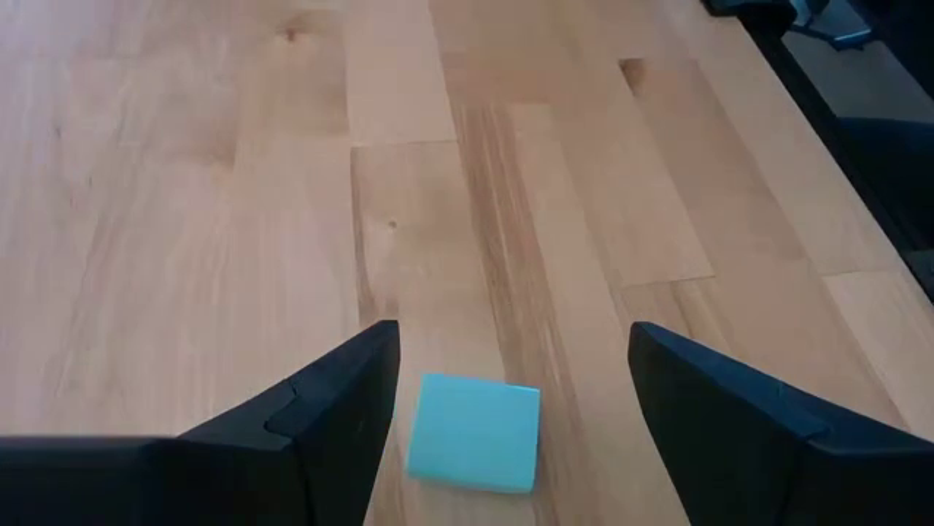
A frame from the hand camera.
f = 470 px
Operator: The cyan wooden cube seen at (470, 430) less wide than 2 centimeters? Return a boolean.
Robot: False
